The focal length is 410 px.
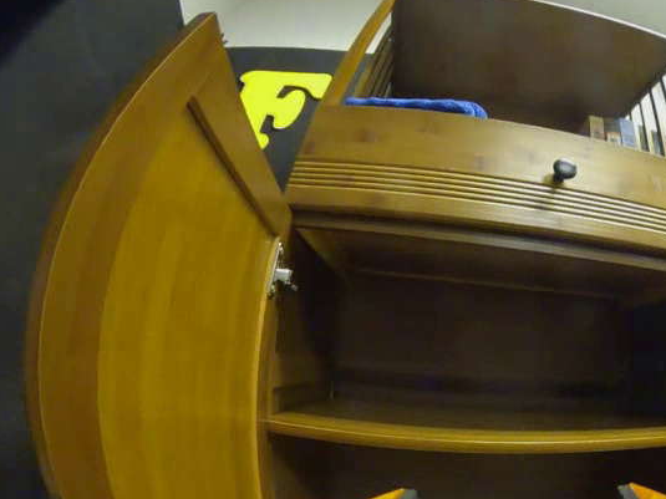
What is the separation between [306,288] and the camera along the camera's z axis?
504mm

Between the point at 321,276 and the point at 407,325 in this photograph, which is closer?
the point at 321,276

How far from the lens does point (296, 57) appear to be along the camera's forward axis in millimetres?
1088

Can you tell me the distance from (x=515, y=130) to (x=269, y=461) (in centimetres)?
48.3

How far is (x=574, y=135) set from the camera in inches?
15.59

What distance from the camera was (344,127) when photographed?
44.5cm

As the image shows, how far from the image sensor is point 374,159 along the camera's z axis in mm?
419

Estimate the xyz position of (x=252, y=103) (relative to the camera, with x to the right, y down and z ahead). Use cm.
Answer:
(-25.6, -43.4, 100.9)

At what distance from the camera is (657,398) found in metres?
0.430

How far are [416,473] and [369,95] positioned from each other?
2.577 ft

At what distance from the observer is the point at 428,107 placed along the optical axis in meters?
0.483

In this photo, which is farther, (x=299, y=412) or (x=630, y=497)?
(x=299, y=412)

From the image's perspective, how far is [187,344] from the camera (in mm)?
215

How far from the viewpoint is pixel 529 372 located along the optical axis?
0.617m

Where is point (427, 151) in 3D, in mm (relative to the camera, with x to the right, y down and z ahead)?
(94, -122, 414)

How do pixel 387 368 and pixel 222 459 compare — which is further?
pixel 387 368

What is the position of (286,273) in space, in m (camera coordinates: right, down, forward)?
(-0.046, 0.024, 0.393)

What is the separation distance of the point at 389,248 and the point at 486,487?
54.6cm

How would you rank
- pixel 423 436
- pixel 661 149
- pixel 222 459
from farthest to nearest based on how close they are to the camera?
pixel 661 149, pixel 423 436, pixel 222 459

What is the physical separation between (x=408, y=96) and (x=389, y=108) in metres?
0.531

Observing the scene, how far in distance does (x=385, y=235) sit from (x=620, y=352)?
0.553 m

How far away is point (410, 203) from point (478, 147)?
0.110 m

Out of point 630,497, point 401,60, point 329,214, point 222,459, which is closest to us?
point 630,497
